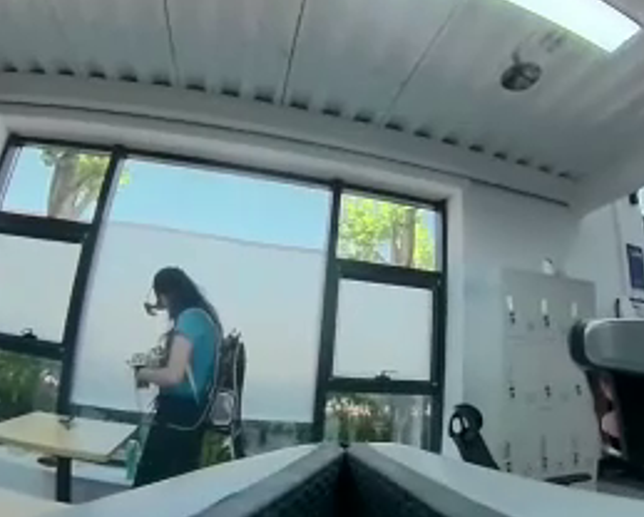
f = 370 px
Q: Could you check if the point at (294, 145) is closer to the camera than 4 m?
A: Yes
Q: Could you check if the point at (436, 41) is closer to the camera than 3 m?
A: Yes
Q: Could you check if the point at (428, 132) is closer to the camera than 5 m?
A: Yes
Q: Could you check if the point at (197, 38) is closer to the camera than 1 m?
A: No
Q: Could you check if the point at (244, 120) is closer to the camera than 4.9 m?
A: Yes
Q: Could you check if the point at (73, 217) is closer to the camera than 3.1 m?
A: Yes
